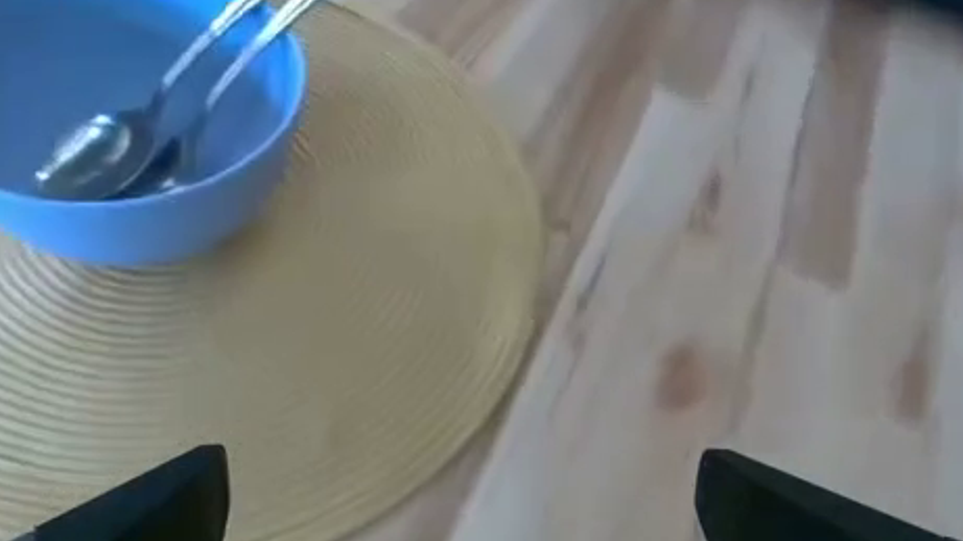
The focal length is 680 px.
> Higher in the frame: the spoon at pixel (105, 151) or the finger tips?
The spoon at pixel (105, 151)
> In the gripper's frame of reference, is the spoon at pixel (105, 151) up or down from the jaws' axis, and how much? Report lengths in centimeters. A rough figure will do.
4 centimeters up
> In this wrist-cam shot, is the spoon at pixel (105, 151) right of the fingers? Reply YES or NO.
NO
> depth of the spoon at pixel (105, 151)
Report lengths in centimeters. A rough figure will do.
Approx. 30 centimeters
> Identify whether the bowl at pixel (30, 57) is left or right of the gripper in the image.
Left
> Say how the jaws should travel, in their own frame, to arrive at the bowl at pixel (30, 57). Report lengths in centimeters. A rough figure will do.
18 centimeters left, 8 centimeters up and 22 centimeters forward
